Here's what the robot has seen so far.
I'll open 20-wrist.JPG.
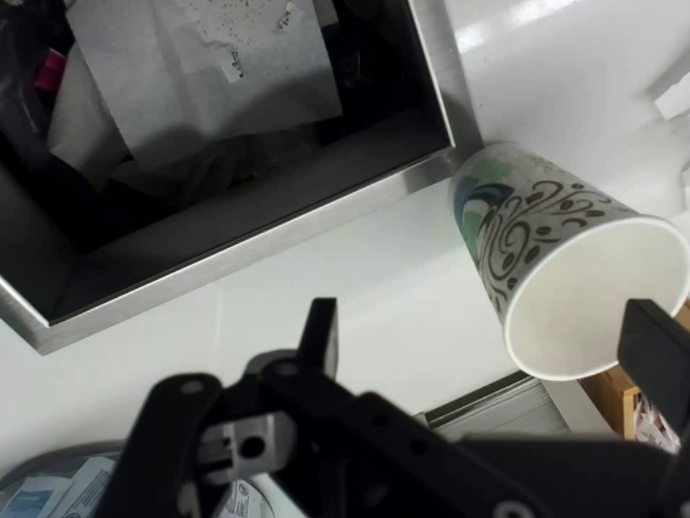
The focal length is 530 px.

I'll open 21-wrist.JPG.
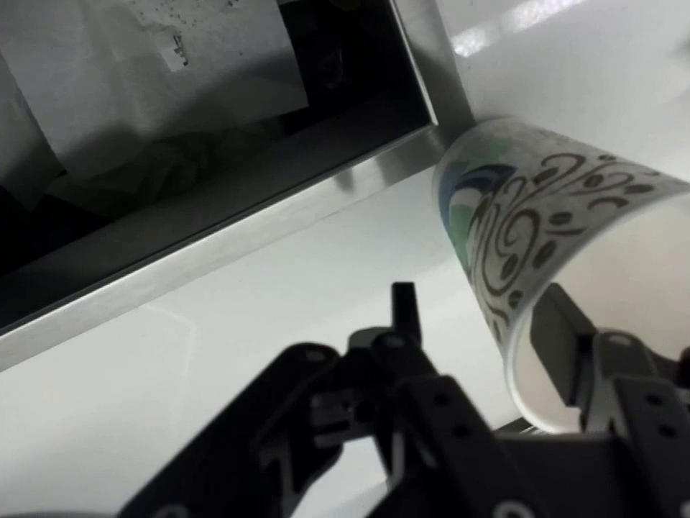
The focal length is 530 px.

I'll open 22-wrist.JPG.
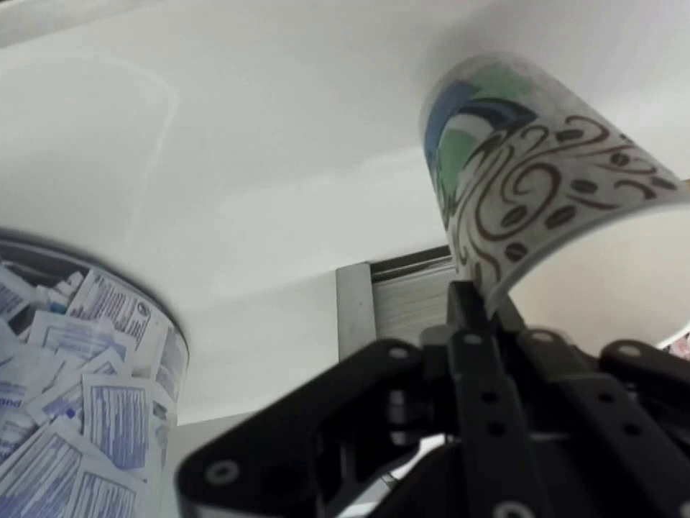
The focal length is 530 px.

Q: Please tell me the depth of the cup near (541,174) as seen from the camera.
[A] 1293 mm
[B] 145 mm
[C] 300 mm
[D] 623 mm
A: B
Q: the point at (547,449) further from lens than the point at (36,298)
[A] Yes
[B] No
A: B
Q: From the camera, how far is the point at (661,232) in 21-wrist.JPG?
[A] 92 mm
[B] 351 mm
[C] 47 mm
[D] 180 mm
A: D
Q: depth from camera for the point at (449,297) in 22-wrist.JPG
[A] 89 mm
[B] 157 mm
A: B
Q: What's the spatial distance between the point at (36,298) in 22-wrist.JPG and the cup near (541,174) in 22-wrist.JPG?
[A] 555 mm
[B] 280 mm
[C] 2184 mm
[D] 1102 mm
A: B
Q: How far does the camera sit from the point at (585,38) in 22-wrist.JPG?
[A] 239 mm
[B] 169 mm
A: A
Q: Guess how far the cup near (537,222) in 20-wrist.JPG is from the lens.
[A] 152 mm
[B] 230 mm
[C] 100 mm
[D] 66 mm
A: B
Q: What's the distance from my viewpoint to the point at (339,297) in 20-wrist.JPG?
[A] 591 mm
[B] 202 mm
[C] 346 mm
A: C
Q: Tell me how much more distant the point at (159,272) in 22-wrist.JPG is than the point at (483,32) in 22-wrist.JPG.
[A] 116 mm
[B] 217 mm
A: A
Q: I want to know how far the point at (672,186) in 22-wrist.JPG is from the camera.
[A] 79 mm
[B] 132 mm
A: B
